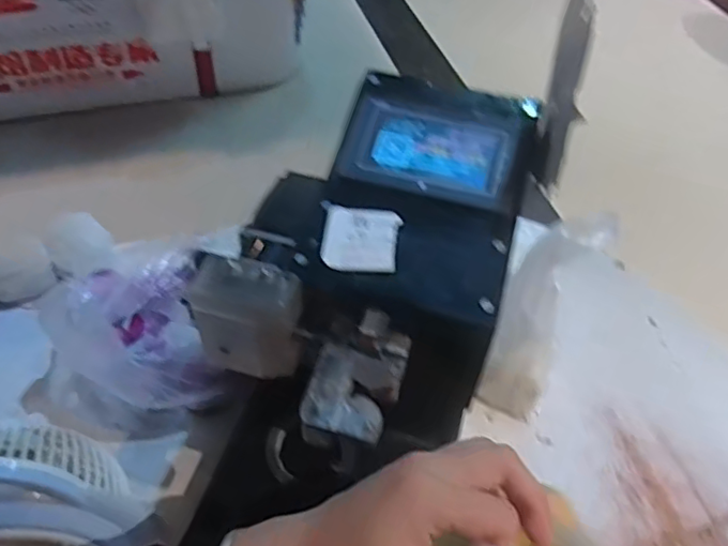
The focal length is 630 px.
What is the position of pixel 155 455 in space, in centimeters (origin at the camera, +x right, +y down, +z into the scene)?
(-25.1, 22.0, 76.0)

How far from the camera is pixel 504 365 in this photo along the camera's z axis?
0.76 metres

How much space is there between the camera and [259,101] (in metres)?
2.46

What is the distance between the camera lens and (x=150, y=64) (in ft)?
7.24

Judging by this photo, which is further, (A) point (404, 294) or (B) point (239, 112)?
(B) point (239, 112)

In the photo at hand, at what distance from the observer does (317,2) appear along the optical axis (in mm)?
2364

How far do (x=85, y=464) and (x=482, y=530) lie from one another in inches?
16.33

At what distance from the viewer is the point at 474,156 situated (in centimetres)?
50.7

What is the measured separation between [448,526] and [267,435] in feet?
1.47

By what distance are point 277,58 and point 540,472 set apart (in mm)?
1993

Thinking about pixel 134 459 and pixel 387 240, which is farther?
pixel 134 459

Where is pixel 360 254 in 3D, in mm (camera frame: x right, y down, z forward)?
(-3, -14, 461)

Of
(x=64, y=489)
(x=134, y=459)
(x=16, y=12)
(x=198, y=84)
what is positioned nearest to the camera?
(x=64, y=489)

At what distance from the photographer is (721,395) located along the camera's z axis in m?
0.90

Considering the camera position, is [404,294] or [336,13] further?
[336,13]

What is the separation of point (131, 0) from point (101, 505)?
1.91 metres

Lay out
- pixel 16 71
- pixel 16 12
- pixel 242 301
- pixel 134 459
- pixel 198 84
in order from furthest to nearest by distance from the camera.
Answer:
pixel 198 84
pixel 16 71
pixel 16 12
pixel 134 459
pixel 242 301

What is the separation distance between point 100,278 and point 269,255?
0.43m

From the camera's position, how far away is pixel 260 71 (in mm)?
2383

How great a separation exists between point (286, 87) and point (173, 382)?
6.370 feet

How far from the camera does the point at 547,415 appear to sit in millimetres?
812

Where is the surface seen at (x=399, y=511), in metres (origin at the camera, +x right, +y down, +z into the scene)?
(0.017, 0.110, 0.291)

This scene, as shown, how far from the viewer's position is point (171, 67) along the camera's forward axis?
2250 mm
